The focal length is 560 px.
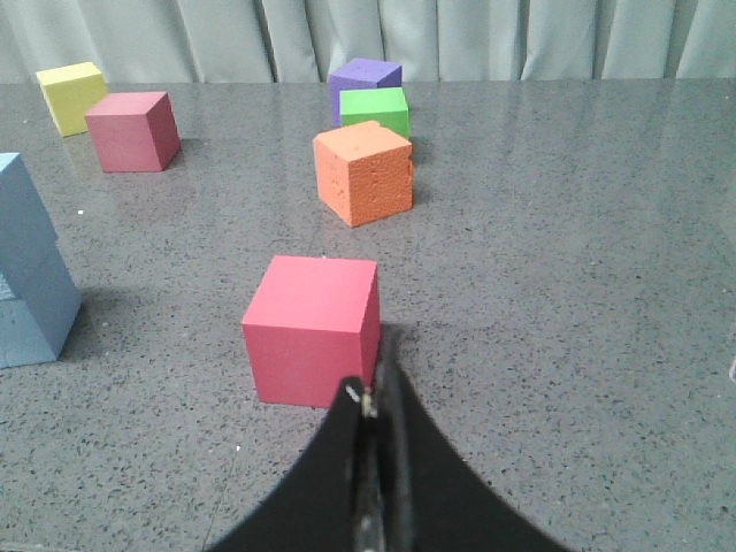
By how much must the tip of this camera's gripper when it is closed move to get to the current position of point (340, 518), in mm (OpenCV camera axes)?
(-6, -2, -49)

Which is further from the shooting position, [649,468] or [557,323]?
[557,323]

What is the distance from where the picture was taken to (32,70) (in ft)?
2.642

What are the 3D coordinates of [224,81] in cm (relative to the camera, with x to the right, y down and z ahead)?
(-18.9, -24.6, 77.0)

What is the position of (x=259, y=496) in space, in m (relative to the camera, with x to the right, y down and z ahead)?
(-0.050, 0.112, 0.274)

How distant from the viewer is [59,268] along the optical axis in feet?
1.216

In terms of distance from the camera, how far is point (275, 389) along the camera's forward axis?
0.312 metres

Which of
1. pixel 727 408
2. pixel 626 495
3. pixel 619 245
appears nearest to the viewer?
pixel 626 495

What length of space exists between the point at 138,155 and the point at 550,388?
17.08 inches

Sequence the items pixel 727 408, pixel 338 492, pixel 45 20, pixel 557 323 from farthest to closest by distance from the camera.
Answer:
pixel 45 20
pixel 557 323
pixel 727 408
pixel 338 492

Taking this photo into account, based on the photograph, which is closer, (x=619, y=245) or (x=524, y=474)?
(x=524, y=474)

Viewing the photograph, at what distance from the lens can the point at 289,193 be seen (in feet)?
1.692

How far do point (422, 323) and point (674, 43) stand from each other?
566 mm

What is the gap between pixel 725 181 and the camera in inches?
19.56

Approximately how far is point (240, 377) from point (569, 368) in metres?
0.192

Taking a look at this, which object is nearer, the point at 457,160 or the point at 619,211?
the point at 619,211

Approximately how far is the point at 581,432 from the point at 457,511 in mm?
254

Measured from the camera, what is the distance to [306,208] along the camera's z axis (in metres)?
0.493

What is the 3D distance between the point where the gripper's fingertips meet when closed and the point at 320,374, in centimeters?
18.6

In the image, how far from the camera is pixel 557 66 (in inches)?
28.32

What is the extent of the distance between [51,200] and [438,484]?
21.47 inches

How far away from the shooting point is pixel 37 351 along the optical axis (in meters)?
0.348

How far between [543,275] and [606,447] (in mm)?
142

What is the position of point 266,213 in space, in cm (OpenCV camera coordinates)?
(-8.5, -4.3, 48.9)

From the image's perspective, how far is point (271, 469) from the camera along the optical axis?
286mm

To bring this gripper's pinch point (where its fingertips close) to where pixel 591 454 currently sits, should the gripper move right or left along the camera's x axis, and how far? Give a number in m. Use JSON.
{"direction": "right", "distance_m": 0.110}

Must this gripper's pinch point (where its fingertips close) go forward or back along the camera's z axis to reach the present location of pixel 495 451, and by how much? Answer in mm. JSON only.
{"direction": "forward", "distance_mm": 172}
